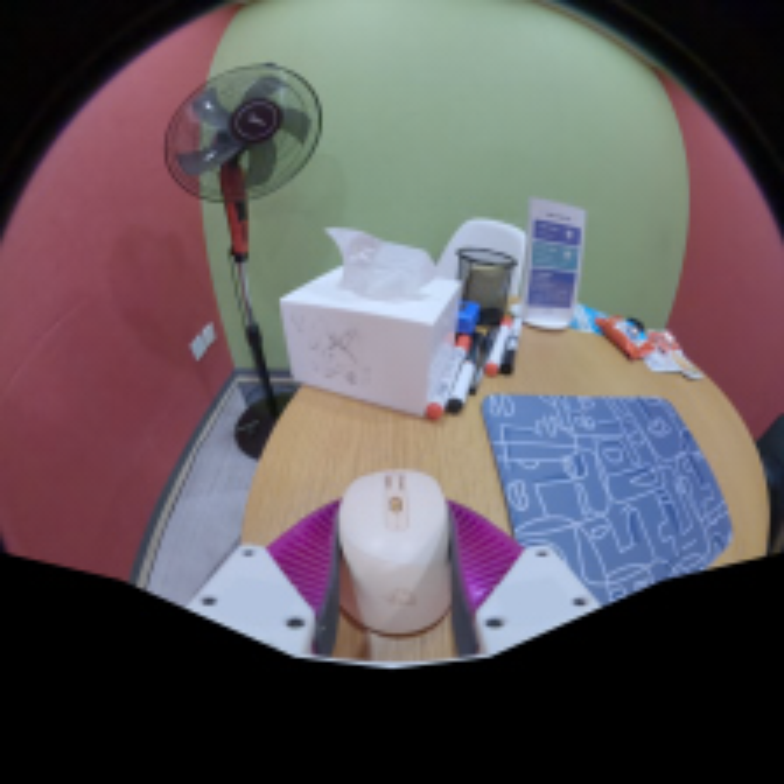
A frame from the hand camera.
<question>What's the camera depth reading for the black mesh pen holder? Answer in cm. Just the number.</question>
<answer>38</answer>
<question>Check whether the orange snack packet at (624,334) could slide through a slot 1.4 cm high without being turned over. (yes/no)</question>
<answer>No.</answer>
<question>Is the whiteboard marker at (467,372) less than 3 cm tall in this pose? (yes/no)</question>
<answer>Yes.</answer>
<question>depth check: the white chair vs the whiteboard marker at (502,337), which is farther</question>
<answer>white chair</answer>
